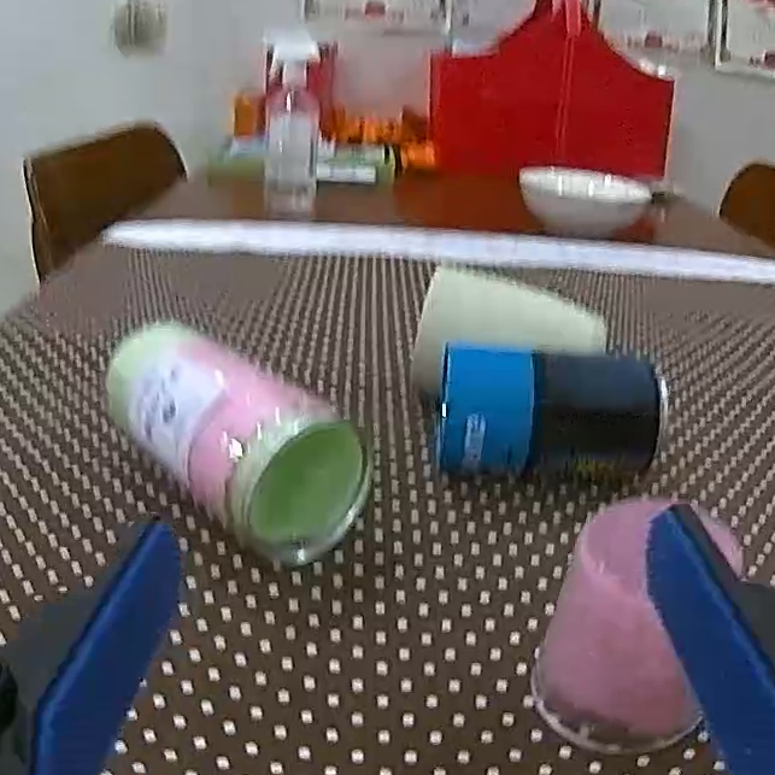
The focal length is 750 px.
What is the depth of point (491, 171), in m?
1.252
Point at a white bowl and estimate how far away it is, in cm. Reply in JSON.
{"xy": [581, 203], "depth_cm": 85.5}
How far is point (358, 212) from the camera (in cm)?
92.2
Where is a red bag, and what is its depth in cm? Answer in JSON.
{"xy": [555, 99], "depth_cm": 119.1}
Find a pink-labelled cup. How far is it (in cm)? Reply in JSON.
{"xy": [608, 681], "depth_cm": 21.4}
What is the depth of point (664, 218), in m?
1.035
